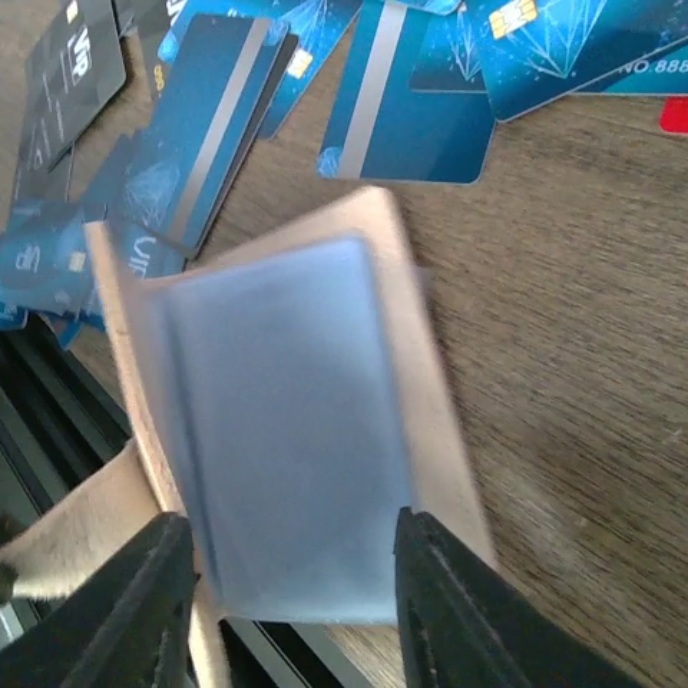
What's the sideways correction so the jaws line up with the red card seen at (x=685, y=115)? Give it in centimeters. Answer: right: 8.3 cm
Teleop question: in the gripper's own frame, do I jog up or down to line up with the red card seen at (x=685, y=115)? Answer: up
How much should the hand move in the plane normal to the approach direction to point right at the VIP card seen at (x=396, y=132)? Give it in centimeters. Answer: right: 3.0 cm; up: 5.9 cm
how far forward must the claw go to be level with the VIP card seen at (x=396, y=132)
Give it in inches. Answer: approx. 4.0 in
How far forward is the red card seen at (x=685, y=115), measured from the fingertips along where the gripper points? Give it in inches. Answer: approx. 2.2 in
